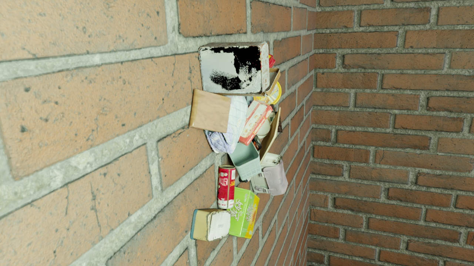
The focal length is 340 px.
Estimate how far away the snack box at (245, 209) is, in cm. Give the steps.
Edge pixels: (246, 189), (237, 236)
Real span ≈ 17.2 cm
Apparent span = √((246 − 237)² + (236 − 189)²) = 48 px
Depth = focal length × real span ÷ apparent span = 340 × 17.2 ÷ 48 = 121.8 cm
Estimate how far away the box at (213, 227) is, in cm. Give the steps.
Edge pixels: (191, 225), (230, 225)
Real span ≈ 11.4 cm
Apparent span = 230 − 191 = 39 px
Depth = focal length × real span ÷ apparent span = 340 × 11.4 ÷ 39 = 99.4 cm
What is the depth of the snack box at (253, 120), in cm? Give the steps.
Edge pixels: (264, 103), (239, 141)
Real span ≈ 15.2 cm
Apparent span = √((264 − 239)² + (141 − 103)²) = 45 px
Depth = focal length × real span ÷ apparent span = 340 × 15.2 ÷ 45 = 114.8 cm
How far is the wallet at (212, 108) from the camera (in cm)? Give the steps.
Edge pixels: (212, 93), (207, 130)
Real span ≈ 10.0 cm
Apparent span = √((212 − 207)² + (130 − 93)²) = 37 px
Depth = focal length × real span ÷ apparent span = 340 × 10.0 ÷ 37 = 91.9 cm
